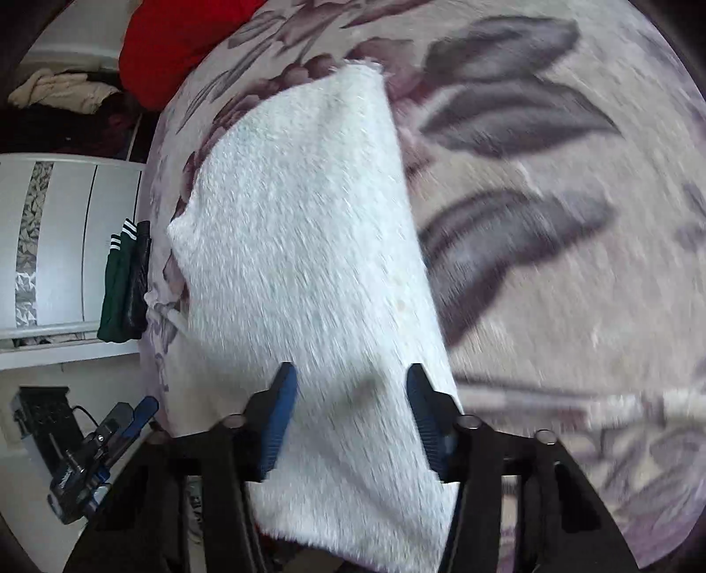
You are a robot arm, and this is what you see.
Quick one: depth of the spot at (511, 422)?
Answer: 148 millimetres
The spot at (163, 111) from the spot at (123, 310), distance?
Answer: 785 millimetres
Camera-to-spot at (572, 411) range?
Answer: 122 millimetres
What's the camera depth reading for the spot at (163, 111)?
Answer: 675 millimetres
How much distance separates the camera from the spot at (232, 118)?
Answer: 374 millimetres
